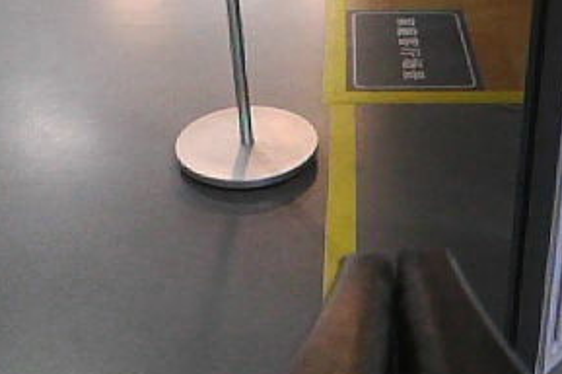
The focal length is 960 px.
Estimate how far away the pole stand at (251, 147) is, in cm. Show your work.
Physical size ≈ 26.7 cm
Opposite edges: (175, 147), (316, 147)
Size in the image = 316 − 175 = 141 px
Distance from the camera = focal length × physical size / size in the image = 960 × 26.7 / 141 = 181.8 cm
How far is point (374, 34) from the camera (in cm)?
239.8
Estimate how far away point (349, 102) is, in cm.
207.2
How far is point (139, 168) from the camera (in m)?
1.83
